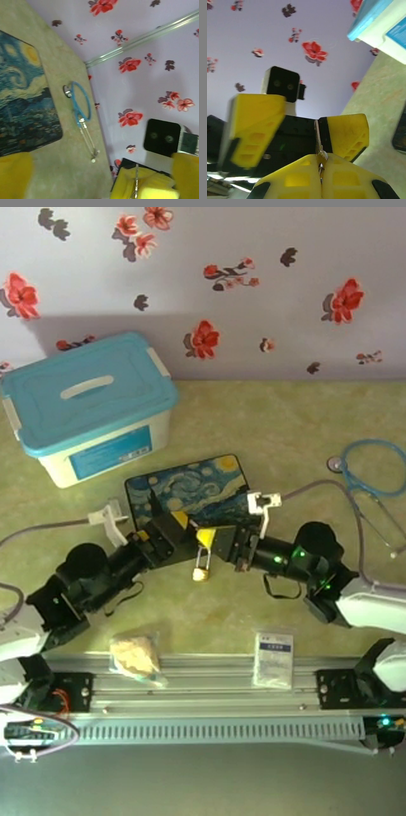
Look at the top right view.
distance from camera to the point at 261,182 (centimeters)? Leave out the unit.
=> 6.6
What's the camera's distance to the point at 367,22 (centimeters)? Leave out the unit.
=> 32.6
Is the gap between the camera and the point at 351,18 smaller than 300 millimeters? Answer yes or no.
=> No.
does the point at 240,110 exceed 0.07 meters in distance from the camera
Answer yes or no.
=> Yes.
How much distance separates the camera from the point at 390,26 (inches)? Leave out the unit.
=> 13.0
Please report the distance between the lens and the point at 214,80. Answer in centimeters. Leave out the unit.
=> 67.4
